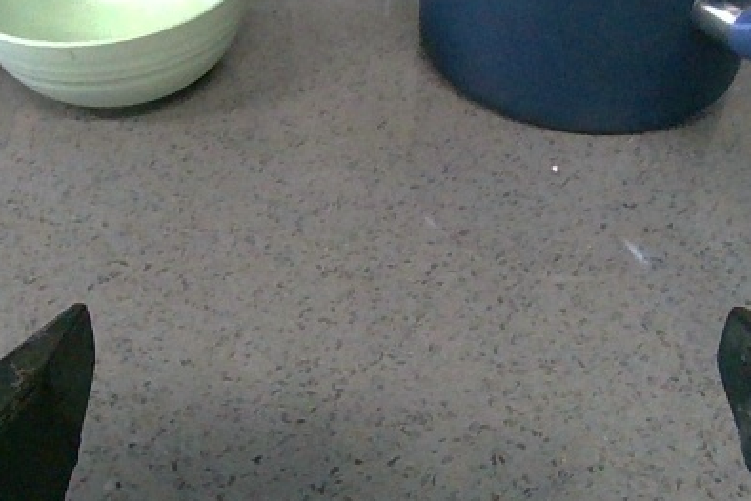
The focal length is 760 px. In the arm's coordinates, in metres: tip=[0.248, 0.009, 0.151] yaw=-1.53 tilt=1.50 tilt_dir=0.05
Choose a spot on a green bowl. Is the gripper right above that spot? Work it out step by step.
Green bowl: at (107, 12)
Spot straight below the gripper: below the picture
Offset right in the picture ≈ -0.133 m
Offset up in the picture ≈ 0.308 m
Picture right, in the arm's axes = (cos(yaw), sin(yaw)) = (cos(-1.53), sin(-1.53)) = (0.041, -0.999)
Picture up, in the arm's axes = (-sin(yaw), cos(yaw)) = (0.999, 0.041)
Move = offset right × picture right + offset up × picture up = -0.133 × (0.041, -0.999) + 0.308 × (0.999, 0.041) = (0.302, 0.145) m
Goal = tip + move = (0.248, 0.009) + (0.302, 0.145) = (0.550, 0.154) m
Distance to move = √(0.302² + 0.145²) = 0.335 m
Lined up (within 0.02 m)? 0.335 ≥ 0.02, so no
